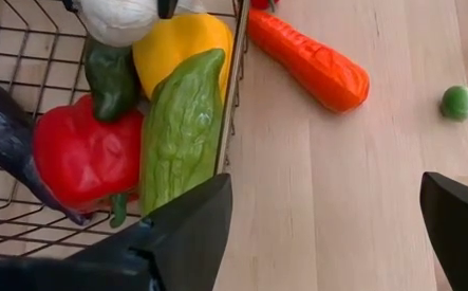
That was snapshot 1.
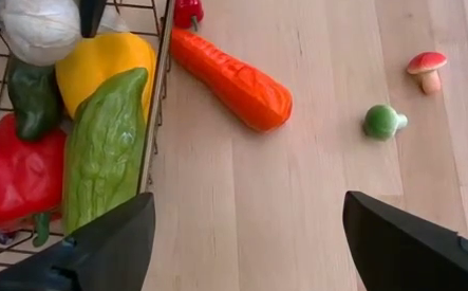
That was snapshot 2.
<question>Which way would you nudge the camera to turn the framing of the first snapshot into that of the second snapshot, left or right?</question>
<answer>right</answer>
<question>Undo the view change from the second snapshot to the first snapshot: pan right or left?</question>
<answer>right</answer>
